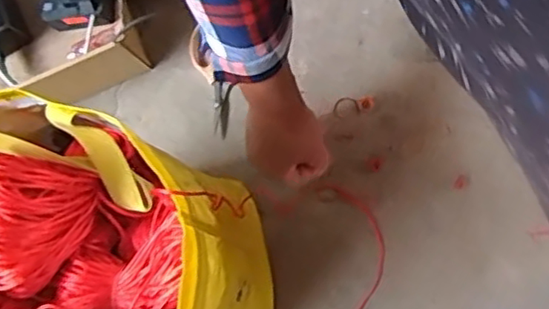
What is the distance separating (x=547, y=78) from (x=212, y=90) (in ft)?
1.508

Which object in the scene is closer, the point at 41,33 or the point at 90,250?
the point at 90,250

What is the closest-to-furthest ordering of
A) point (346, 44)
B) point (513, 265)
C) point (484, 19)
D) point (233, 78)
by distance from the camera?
point (484, 19) < point (233, 78) < point (513, 265) < point (346, 44)

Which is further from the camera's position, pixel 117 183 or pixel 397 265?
pixel 397 265

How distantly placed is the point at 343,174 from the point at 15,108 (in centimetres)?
31.8

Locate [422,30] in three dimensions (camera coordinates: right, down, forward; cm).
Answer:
(11.2, -9.4, 42.8)

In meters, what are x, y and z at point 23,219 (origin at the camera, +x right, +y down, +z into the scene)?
(-0.173, 0.044, 0.494)

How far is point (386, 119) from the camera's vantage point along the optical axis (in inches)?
26.96

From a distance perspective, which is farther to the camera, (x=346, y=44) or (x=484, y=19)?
(x=346, y=44)

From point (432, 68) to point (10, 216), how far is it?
0.442 metres

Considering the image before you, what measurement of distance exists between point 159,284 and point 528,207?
0.373 metres

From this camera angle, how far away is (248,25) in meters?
0.457

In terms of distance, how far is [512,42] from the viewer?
33.4cm

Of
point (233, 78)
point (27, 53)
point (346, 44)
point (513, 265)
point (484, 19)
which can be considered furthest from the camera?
point (27, 53)

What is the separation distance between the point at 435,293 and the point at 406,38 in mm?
301

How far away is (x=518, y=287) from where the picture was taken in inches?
23.32

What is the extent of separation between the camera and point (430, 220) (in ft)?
2.099

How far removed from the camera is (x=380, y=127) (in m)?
0.683

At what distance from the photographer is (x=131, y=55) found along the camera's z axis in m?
0.709

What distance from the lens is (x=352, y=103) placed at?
2.291 feet

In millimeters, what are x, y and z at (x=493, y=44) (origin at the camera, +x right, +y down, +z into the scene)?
(136, -68, 343)

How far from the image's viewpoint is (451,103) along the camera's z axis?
665 mm

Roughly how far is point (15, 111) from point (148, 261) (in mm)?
158
